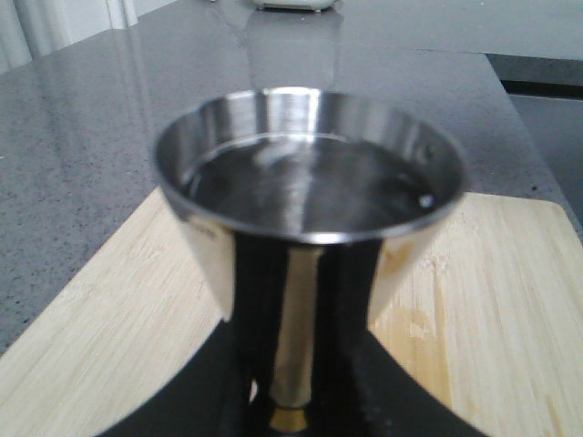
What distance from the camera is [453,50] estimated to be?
0.713 metres

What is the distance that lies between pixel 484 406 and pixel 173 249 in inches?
6.88

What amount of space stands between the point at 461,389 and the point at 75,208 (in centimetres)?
27.4

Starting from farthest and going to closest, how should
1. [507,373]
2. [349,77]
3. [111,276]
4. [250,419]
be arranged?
[349,77], [111,276], [507,373], [250,419]

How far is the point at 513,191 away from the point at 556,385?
0.652 feet

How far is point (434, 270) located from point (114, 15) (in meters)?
0.732

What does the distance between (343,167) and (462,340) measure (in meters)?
0.140

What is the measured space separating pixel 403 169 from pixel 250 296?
0.176ft

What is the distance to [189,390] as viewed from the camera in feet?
0.227

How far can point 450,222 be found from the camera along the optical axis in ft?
0.950

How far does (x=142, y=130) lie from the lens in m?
0.439

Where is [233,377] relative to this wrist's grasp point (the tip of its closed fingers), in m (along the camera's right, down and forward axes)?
(-0.009, -0.004, -0.042)

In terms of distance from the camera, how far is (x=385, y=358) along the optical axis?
3.17 inches

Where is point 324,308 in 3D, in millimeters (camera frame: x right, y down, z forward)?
(5, 16, 68)

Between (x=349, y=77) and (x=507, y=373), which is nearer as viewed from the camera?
(x=507, y=373)

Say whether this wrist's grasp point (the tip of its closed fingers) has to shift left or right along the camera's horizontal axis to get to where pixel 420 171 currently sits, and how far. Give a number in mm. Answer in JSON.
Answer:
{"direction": "right", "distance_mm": 29}

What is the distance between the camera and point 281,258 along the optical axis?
2.37 inches

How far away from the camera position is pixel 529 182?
0.371 metres

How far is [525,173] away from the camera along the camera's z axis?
38.4cm

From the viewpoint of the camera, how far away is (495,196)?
1.040 ft

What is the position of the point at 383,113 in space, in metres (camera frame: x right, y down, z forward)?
(0.022, -0.021, 0.107)

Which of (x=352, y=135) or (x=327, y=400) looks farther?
(x=352, y=135)

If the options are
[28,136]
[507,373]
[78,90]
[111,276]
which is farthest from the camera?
[78,90]

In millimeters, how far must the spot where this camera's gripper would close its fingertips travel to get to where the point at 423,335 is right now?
119

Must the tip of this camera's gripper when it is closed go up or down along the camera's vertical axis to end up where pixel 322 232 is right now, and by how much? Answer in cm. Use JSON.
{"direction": "up", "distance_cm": 2.5}

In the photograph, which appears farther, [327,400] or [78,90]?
[78,90]

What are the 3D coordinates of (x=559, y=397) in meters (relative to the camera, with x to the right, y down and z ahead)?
(0.111, 0.082, 0.187)
